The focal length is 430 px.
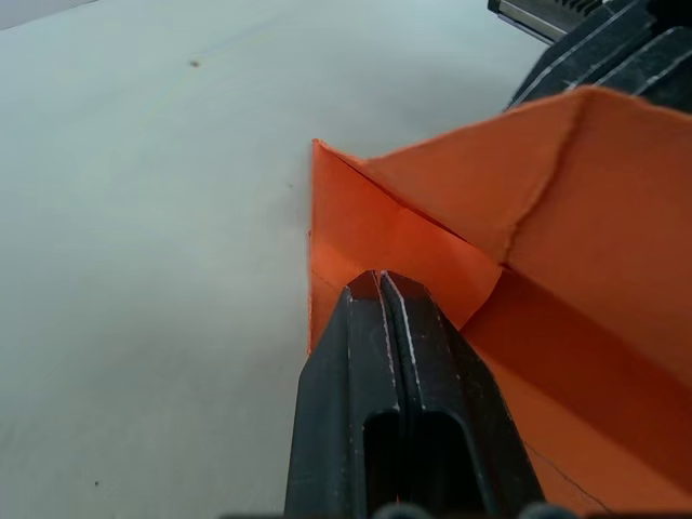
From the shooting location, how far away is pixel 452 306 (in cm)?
9.4

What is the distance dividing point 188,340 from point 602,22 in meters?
0.12

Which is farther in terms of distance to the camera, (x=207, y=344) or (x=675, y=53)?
(x=207, y=344)

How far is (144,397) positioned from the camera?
0.327ft

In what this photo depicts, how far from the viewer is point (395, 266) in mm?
106

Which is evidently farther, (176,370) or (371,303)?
(176,370)

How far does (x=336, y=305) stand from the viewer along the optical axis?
0.07 m

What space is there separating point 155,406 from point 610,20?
126 millimetres

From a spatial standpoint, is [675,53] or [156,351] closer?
[675,53]

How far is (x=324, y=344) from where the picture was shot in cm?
7.1

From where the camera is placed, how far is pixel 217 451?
9.4 centimetres

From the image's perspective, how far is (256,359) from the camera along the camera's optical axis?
106 millimetres

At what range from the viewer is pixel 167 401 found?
10.0cm

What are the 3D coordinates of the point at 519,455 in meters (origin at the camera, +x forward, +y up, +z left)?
(0.056, -0.026, -0.023)

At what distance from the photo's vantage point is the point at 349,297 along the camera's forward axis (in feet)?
0.24

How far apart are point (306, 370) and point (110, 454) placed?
5.5cm

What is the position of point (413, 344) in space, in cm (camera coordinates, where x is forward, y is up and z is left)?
(6.7, -1.3, -1.0)

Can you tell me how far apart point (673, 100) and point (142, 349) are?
124mm

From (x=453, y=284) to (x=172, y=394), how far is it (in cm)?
7.1

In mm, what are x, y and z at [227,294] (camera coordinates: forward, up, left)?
(118, -10, 33)
